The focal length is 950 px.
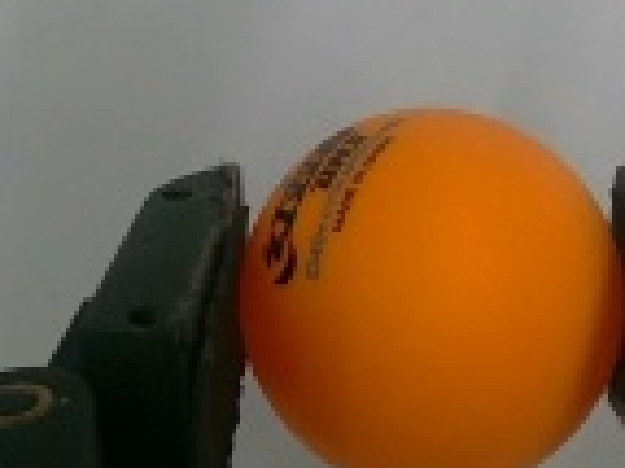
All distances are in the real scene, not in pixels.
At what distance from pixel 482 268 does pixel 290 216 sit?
0.056ft

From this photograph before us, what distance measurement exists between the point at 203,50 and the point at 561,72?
6.7cm

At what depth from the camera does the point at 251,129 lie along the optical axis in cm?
17.8

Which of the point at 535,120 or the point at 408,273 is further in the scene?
the point at 535,120

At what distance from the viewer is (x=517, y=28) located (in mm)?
168

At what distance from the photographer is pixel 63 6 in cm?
18.6

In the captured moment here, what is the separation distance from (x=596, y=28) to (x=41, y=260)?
113mm

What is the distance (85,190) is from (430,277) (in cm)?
12.2

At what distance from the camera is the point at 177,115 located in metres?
0.181

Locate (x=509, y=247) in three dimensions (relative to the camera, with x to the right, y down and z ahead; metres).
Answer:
(0.016, 0.001, 0.078)

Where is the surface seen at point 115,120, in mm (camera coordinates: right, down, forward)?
(-38, -22, 183)

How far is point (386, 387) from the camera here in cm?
7.6

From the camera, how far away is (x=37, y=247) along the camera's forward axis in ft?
0.611

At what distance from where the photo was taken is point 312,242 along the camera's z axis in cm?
7.8

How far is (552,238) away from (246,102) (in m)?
0.106

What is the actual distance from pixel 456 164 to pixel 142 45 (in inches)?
4.51

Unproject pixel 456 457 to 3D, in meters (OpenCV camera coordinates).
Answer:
(0.012, 0.018, 0.078)

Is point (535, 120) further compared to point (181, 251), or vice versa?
point (535, 120)

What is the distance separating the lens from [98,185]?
18.4cm

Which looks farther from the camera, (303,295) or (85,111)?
(85,111)

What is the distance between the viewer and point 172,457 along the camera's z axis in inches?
2.84
